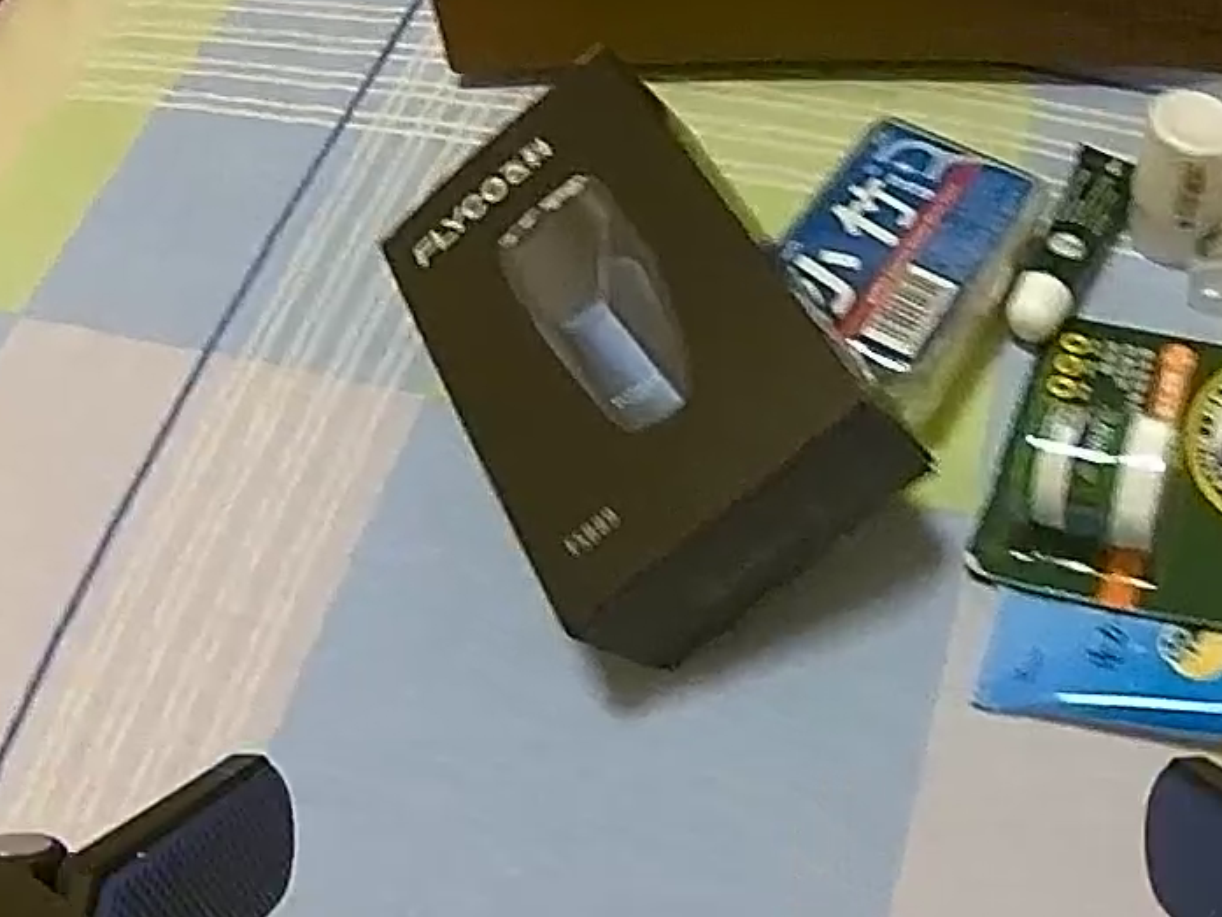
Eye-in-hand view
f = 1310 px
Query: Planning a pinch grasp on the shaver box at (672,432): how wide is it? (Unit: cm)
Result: 7.8cm or so.
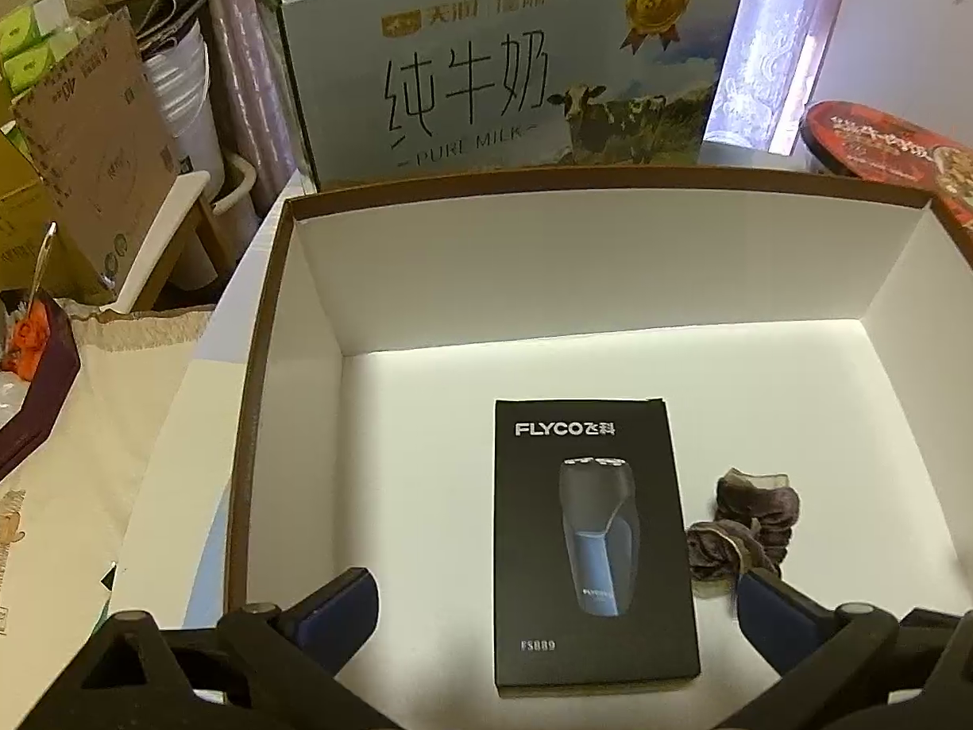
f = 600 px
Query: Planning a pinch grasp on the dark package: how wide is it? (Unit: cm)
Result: 7.7cm or so.
